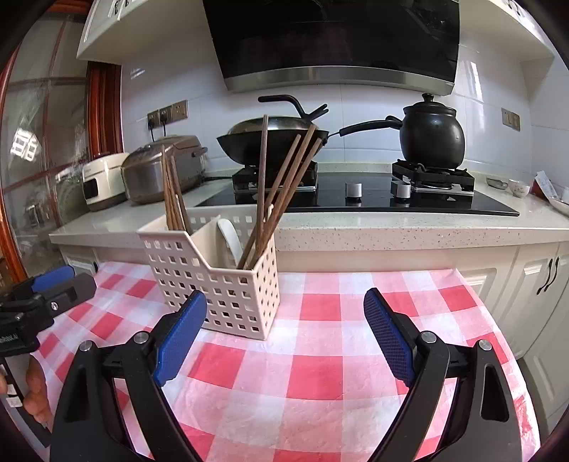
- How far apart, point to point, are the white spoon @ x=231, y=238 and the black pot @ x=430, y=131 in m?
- roughly 0.555 metres
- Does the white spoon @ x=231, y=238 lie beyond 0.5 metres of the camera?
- no
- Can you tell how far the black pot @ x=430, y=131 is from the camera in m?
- Somewhere near 0.437 metres.
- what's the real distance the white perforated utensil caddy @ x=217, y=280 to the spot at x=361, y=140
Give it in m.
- Close to 0.816 metres.
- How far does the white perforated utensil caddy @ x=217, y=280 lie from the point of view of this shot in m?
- About 0.216 metres from the camera.
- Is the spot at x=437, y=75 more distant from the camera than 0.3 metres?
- yes
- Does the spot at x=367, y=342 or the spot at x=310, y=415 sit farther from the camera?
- The spot at x=367, y=342.
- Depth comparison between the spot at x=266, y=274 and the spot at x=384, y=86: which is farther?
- The spot at x=384, y=86 is deeper.
